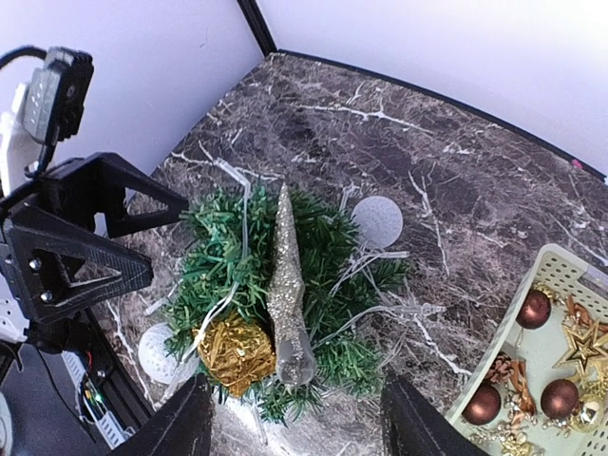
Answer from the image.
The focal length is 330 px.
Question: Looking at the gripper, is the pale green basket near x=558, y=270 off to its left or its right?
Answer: Right

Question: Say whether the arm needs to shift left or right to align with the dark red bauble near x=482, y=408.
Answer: Right

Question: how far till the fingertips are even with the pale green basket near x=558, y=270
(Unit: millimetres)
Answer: About 180 mm

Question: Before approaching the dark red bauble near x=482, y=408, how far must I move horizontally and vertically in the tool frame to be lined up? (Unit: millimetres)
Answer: Right: 198 mm, down: 202 mm

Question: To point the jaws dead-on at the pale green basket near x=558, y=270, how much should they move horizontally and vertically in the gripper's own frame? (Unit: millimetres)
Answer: Right: 303 mm, down: 81 mm

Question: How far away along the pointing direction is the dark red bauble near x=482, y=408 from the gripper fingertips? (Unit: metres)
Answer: About 0.100 m

